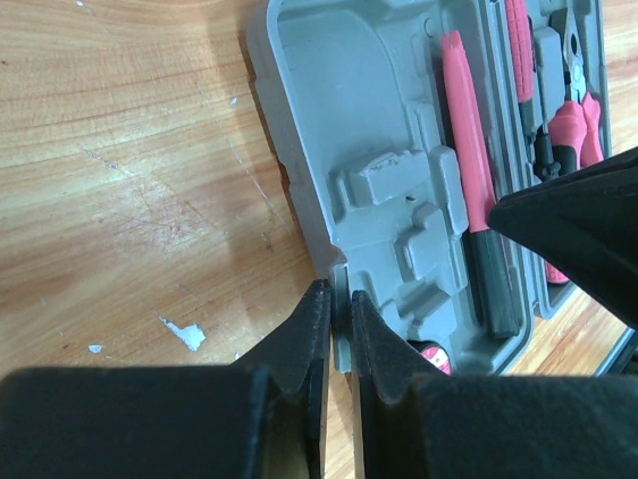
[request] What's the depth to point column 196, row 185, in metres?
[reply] 0.147 metres
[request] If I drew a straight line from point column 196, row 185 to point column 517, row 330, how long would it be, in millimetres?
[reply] 196 millimetres
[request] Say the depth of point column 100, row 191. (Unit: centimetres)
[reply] 13.0 centimetres
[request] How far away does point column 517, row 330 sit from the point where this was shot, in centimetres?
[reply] 24.7 centimetres
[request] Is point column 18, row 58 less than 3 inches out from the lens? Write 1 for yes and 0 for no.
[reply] 0
